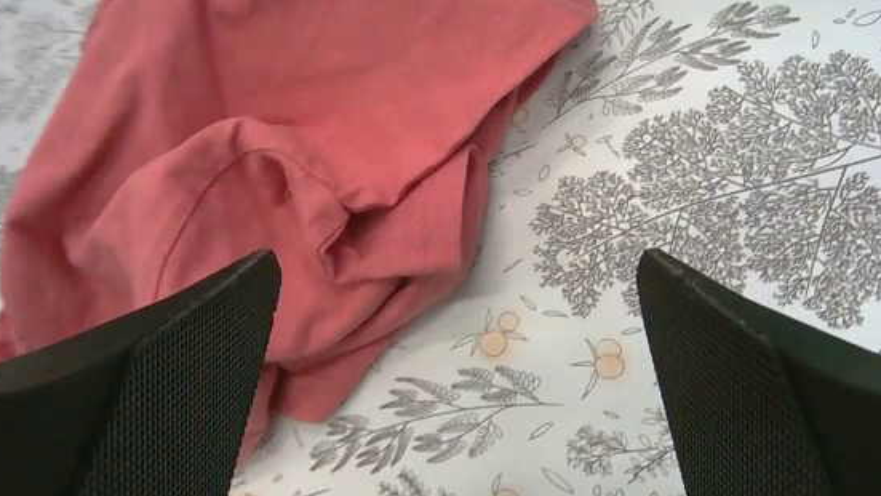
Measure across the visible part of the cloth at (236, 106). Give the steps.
Real size ~ 19.0 cm
Opposite edges: (89, 32), (479, 228)
Apparent size = sqrt((479 - 89)**2 + (228 - 32)**2) = 436 px
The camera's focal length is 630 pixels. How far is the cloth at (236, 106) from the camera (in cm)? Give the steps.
Depth = focal length * real size / apparent size = 630 * 19.0 / 436 = 27.5 cm
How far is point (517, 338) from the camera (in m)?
0.256
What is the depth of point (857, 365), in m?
0.081
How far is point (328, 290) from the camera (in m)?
0.247
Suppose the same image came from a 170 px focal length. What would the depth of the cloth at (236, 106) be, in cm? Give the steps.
Depth = focal length * real size / apparent size = 170 * 19.0 / 436 = 7.4 cm
